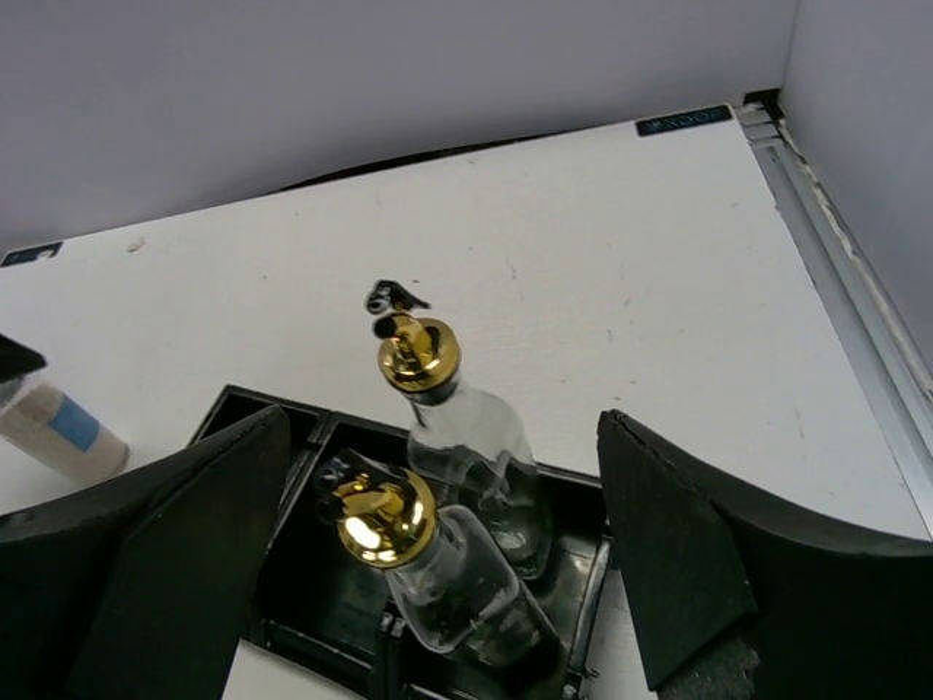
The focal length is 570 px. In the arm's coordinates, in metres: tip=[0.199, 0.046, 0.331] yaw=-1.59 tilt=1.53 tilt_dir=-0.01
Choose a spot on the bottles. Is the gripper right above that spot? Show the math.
Bottles: at (439, 576)
Going straight down, the gripper lands at: (574, 646)
Gap right in the picture ≈ -0.033 m
Gap up in the picture ≈ -0.009 m (as if seen from straight overhead; perspective puts the point's pixel above the landing spot)
Picture right, in the arm's axes = (cos(yaw), sin(yaw)) = (cos(-1.59), sin(-1.59)) = (-0.019, -1.000)
Picture up, in the arm's axes = (-sin(yaw), cos(yaw)) = (1.000, -0.019)
Move = gap right × picture right + gap up × picture up = -0.033 × (-0.019, -1.000) + (-0.009) × (1.000, -0.019) = (-0.008, 0.033) m
New position = tip + move = (0.199, 0.046) + (-0.008, 0.033) = (0.191, 0.079) m
Length of the move = √((-0.008)² + 0.033²) = 0.034 m
Lined up (within 0.02 m)? 0.034 ≥ 0.02, so no
